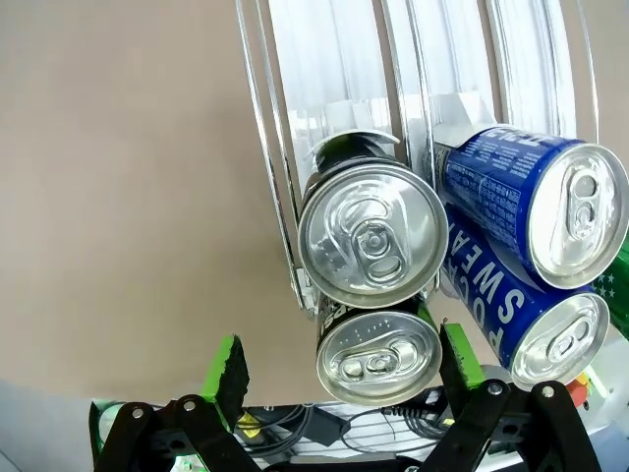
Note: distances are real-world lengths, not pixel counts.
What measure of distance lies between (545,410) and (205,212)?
0.766 ft

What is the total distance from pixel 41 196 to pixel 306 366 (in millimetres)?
278

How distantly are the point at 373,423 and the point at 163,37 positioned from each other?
570 millimetres

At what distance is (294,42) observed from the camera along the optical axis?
199 mm

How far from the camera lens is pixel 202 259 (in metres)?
0.26

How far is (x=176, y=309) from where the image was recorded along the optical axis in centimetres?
27.9

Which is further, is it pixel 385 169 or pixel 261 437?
pixel 261 437

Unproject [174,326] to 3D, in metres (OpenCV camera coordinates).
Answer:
(-0.120, 0.074, 0.285)

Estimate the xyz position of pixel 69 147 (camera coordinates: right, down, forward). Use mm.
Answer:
(-195, -74, 231)

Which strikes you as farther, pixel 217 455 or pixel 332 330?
pixel 332 330

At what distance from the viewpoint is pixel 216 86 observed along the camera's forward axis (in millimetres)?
217

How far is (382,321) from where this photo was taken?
13.1 cm

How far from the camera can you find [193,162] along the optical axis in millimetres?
236

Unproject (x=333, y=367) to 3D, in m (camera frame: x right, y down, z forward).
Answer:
(0.008, 0.052, 0.140)

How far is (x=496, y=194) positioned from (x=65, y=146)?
0.29m

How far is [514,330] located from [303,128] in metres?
0.17

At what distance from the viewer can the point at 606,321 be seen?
0.11 metres

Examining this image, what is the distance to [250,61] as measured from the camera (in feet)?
0.69

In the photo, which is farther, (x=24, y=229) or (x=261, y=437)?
(x=261, y=437)

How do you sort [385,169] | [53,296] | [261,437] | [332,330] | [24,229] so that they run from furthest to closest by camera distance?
[261,437] > [53,296] > [24,229] > [332,330] > [385,169]

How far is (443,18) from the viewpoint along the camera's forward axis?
0.624 feet

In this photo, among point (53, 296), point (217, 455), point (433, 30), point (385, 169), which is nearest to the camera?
point (217, 455)

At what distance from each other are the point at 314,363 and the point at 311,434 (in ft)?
0.95
